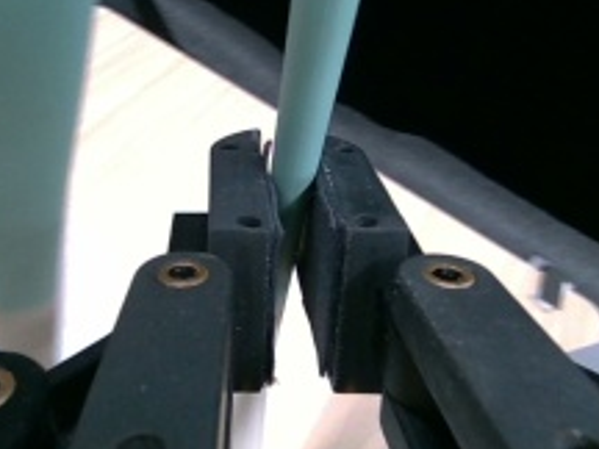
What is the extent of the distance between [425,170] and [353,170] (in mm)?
1427

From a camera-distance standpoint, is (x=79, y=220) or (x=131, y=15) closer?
(x=79, y=220)

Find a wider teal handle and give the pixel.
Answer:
(1,59)

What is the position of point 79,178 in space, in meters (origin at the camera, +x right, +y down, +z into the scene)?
(-0.183, -0.038, 0.484)

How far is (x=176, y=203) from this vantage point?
19.68 inches

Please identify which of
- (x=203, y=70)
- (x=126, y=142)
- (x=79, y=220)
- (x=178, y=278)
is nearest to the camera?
(x=178, y=278)

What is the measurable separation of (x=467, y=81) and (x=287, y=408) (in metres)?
1.005

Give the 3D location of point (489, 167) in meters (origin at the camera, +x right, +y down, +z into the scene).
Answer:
(0.431, -0.133, 1.418)

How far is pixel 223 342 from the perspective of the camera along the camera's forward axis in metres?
0.065

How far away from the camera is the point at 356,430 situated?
43.8 cm

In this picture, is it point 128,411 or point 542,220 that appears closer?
point 128,411

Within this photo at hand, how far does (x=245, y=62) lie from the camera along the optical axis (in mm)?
1438

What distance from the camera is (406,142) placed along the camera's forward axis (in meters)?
1.527

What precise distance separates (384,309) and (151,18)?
1.486 metres

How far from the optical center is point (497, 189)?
1.525 meters

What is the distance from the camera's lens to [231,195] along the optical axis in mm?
91

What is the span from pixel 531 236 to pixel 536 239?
0.047ft

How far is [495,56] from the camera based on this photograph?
119.4 cm

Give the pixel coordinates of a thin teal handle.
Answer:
[331, 6]
